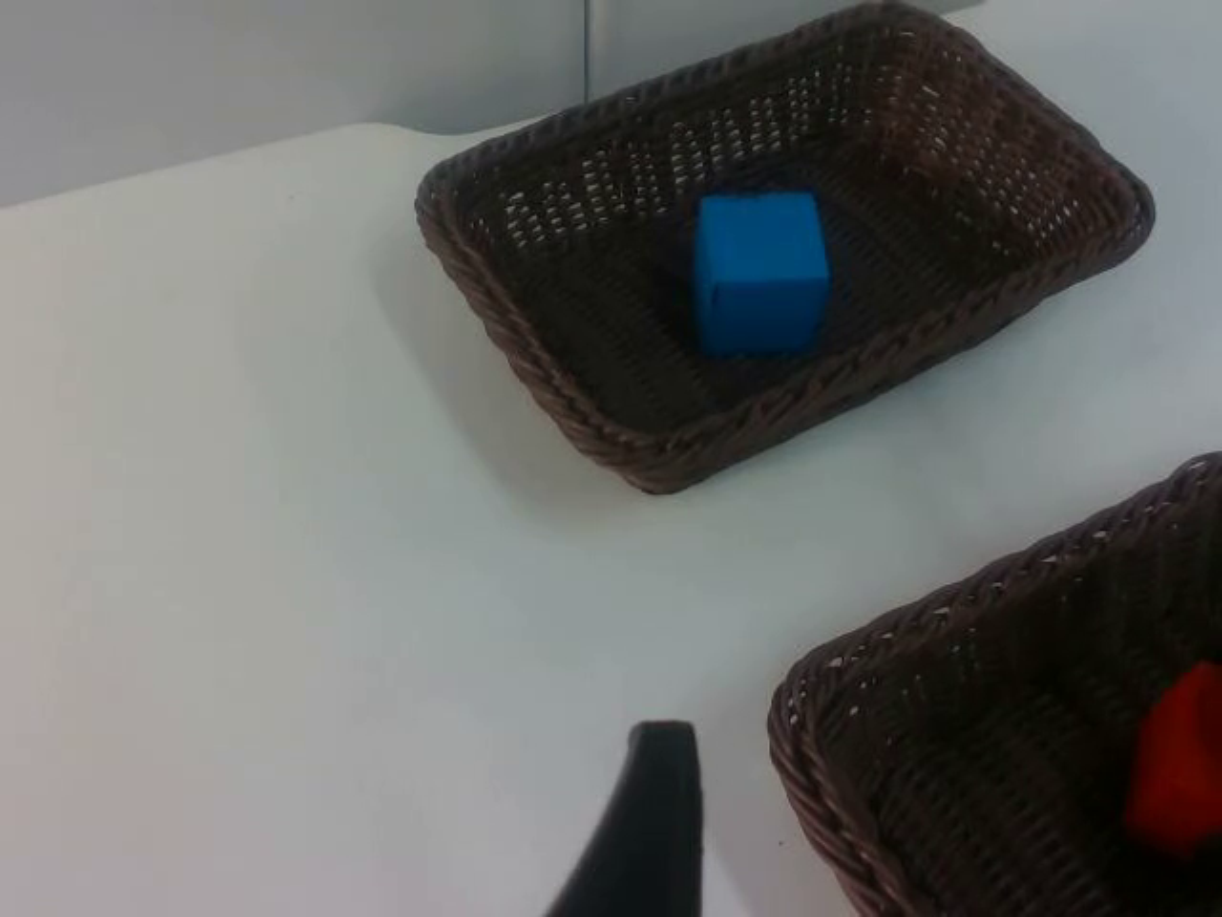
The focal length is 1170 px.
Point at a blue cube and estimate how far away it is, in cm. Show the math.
Position in the image: (760, 256)
Edges: (762, 195), (762, 354)
Size in pixels = 354 − 195 = 159 px
Physical size ≈ 6.9 cm
Depth = focal length × physical size / size in pixels = 1170 × 6.9 / 159 = 50.8 cm
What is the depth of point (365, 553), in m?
0.49
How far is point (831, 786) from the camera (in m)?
0.37
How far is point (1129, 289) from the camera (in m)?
0.59
